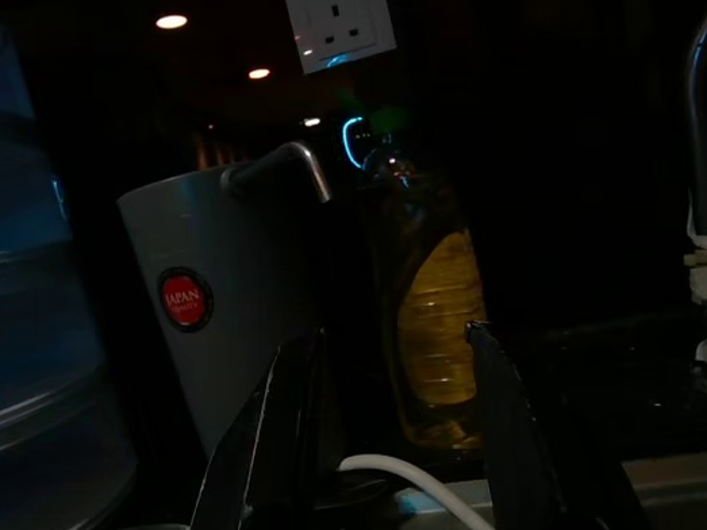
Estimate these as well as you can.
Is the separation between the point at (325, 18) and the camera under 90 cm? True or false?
True
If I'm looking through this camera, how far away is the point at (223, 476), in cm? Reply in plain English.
The range from the camera to the point at (223, 476) is 7.1 cm.
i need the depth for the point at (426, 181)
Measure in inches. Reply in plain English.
Relative to the camera, the point at (426, 181) sits at a depth of 15.5 in.
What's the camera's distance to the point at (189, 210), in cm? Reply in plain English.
The point at (189, 210) is at a depth of 36.6 cm.
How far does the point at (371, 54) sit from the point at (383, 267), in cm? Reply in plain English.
The point at (383, 267) and the point at (371, 54) sit about 17.6 cm from each other.
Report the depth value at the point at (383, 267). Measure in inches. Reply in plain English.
The point at (383, 267) appears at a camera distance of 16.6 in.
